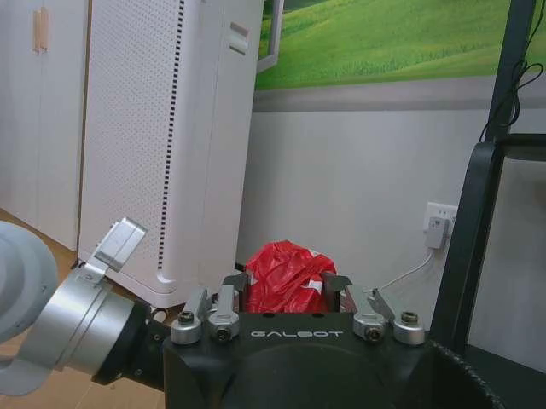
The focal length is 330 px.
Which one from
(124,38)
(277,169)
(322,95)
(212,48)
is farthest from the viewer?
(277,169)

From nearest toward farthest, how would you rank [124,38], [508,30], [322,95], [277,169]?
[508,30] → [124,38] → [322,95] → [277,169]

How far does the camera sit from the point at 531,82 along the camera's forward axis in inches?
31.25

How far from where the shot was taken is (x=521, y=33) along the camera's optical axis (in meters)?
0.71

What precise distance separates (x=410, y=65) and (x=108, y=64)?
3.067 feet

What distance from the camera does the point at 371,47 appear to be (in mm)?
1032

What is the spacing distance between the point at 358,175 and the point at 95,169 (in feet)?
2.94

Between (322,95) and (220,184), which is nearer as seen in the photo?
(220,184)

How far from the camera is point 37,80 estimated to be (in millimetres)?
1455

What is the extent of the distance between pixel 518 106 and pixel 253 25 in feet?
2.39

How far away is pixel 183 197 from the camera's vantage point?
36.14 inches

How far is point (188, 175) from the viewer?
91.0 centimetres

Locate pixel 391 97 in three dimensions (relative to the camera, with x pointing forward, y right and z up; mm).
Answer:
(999, 367, 331)

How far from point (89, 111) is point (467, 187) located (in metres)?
1.18

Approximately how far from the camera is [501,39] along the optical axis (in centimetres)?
82.8

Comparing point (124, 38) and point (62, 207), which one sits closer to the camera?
point (124, 38)

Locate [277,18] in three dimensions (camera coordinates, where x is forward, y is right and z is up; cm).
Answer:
(123.8, 3.2, 70.8)

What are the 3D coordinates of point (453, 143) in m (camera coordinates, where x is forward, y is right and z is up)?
(0.898, 0.500, 0.173)

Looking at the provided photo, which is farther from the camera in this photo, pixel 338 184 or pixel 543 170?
pixel 338 184

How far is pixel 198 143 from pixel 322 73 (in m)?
0.52

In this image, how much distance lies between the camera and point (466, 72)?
2.872 ft

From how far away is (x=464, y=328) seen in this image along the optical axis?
0.78m

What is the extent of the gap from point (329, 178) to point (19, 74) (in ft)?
5.21
